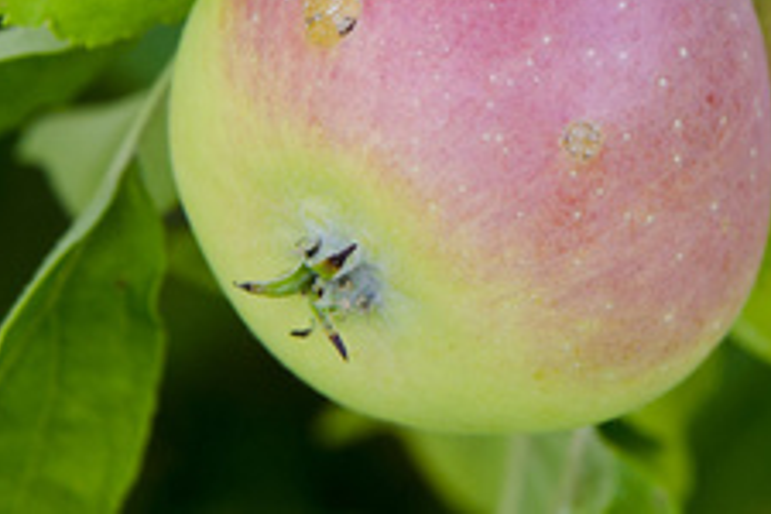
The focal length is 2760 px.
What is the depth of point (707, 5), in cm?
30.0
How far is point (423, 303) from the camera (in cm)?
29.0
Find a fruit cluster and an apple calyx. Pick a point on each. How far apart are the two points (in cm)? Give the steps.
Fruit cluster: pixel (690, 94), depth ~ 29.4 cm
Apple calyx: pixel (327, 286), depth ~ 28.9 cm
Offset across the image ~ 4.3 cm
Depth offset = 29.4 - 28.9 = 0.5 cm
Straight-line distance = sqrt(offset across the image**2 + depth offset**2) = sqrt(4.3**2 + 0.5**2) = 4.3 cm
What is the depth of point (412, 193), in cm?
28.5
